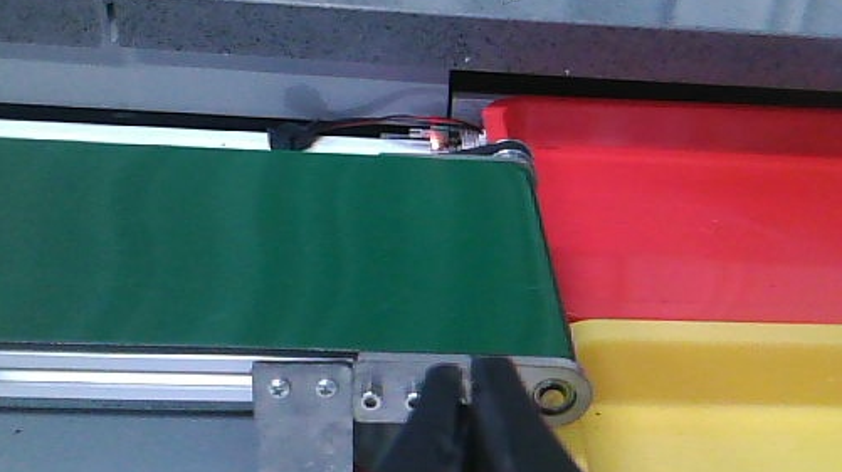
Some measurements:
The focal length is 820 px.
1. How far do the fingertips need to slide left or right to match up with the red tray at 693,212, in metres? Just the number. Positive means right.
0.15
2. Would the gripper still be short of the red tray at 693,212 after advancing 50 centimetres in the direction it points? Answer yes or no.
no
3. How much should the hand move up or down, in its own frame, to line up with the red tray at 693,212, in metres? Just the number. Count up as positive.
-0.12
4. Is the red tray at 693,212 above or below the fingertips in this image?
above
